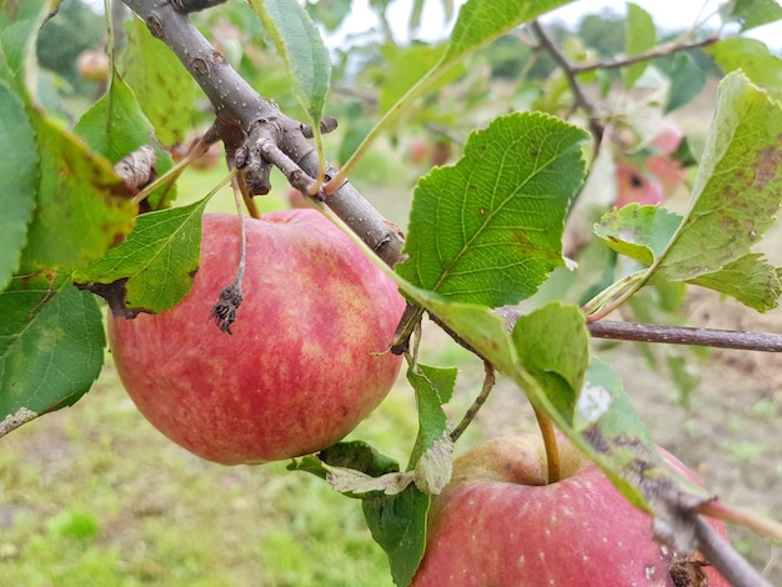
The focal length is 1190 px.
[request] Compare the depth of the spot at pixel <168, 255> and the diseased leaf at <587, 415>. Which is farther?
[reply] The spot at pixel <168, 255>
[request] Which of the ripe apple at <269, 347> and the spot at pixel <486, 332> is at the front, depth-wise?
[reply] The spot at pixel <486, 332>
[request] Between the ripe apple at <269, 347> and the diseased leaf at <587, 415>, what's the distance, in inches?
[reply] ~4.3 inches
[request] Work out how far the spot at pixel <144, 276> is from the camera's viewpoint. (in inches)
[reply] ~12.4 inches
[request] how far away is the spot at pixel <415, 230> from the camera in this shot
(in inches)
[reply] ~11.1 inches
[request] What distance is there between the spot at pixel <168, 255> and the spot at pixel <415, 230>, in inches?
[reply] ~2.9 inches
